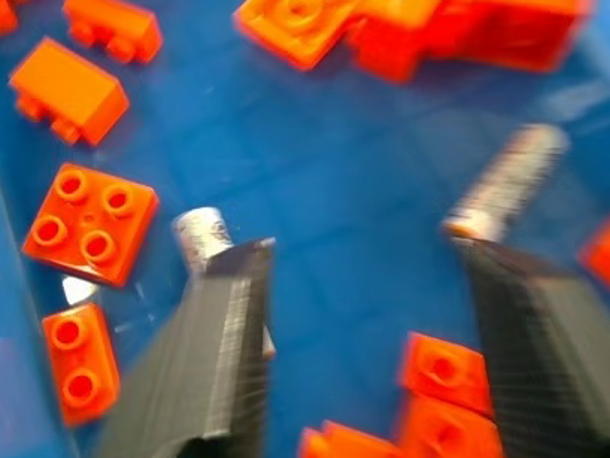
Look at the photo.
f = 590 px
Given the spot at (112, 305) and the spot at (573, 412), return the one farther from the camera.
A: the spot at (573, 412)
B: the spot at (112, 305)
B
What's the distance from my viewpoint to the spot at (384, 300)?
A: 16 cm
B: 8 cm
A
Guess how far the battery located at (513, 182) is from the lens.
A: 12 cm
B: 17 cm
C: 8 cm
D: 26 cm
B
